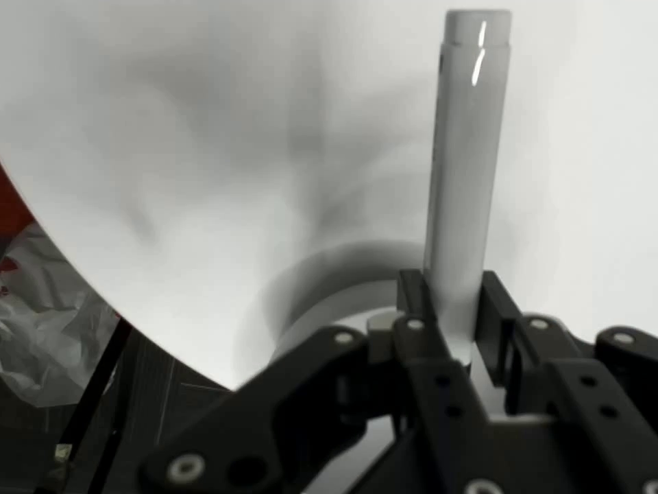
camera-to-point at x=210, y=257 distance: 32.0 cm
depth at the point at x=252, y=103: 27.5 cm
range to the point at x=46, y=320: 89.9 cm
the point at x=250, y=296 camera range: 33.7 cm
